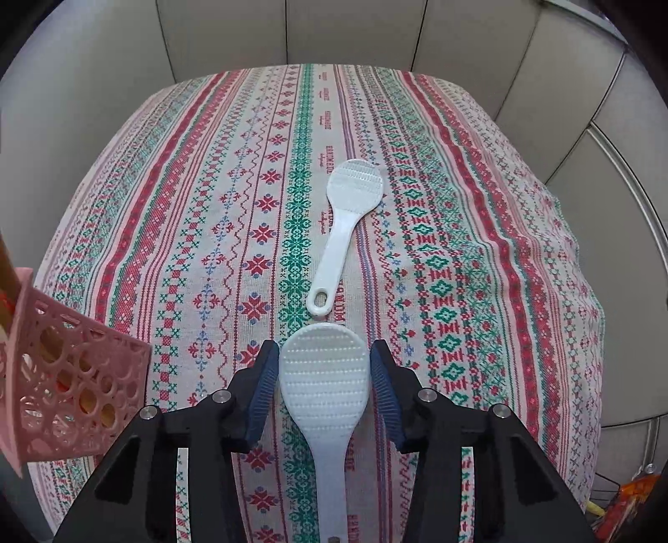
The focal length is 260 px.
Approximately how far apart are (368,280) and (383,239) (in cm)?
3.8

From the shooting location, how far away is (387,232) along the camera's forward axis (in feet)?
0.591

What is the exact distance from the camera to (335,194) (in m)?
0.189

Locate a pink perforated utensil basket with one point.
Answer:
(79,389)

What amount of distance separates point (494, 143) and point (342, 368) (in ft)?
1.118

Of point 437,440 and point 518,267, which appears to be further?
point 518,267

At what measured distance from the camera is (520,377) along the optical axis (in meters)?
0.134

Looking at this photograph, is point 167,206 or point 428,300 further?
point 167,206

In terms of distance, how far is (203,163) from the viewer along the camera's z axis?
0.673 ft

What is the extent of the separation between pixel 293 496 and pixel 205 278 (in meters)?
0.144

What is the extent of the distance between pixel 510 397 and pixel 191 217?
0.890 feet

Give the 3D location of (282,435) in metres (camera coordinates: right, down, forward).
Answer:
(-0.024, 0.083, 0.120)

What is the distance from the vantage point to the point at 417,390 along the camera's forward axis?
0.256 ft

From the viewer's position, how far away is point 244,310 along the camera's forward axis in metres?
0.147

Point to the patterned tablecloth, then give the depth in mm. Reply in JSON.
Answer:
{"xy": [188, 209], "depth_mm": 182}

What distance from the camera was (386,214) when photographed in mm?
187

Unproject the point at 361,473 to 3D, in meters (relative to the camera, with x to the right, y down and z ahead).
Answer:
(0.019, 0.106, 0.112)

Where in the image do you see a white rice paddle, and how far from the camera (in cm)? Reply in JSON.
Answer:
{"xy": [324, 389], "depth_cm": 11.1}

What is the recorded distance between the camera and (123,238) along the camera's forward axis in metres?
0.169

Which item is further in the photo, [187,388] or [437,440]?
[187,388]
